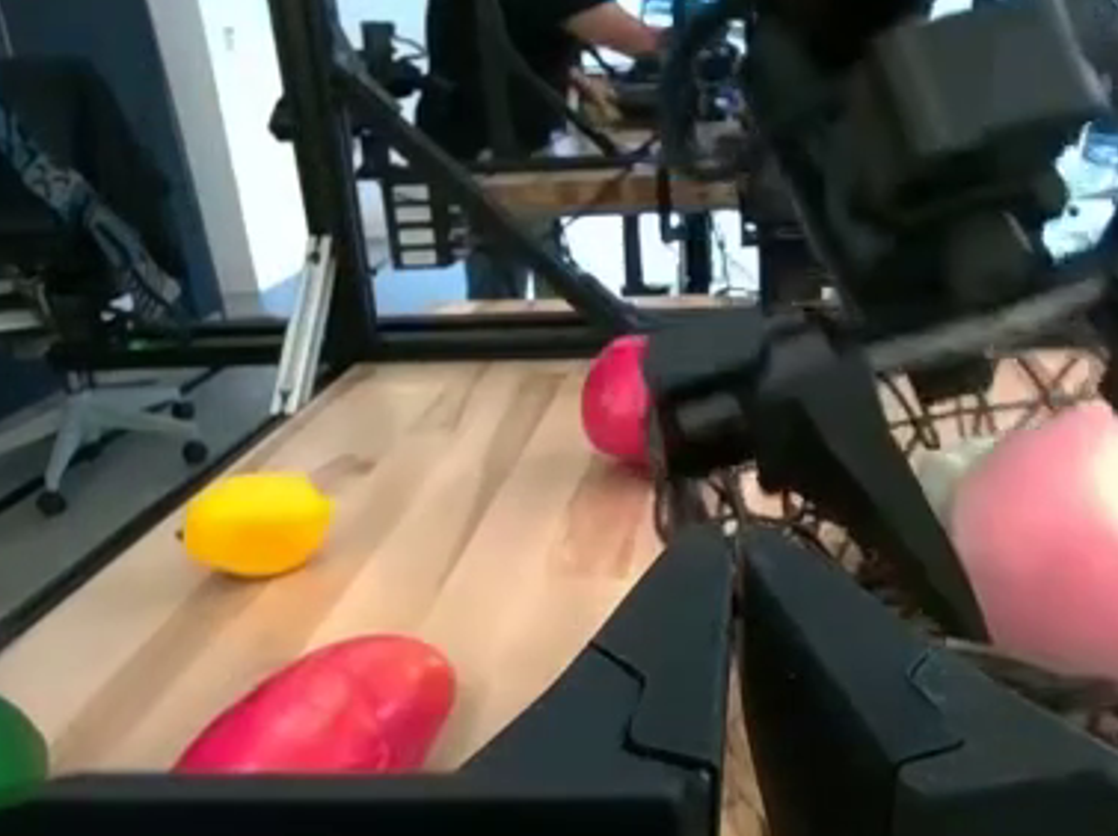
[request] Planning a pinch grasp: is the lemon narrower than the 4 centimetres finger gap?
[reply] no
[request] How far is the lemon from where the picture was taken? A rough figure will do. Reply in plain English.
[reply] The depth is 46 centimetres.
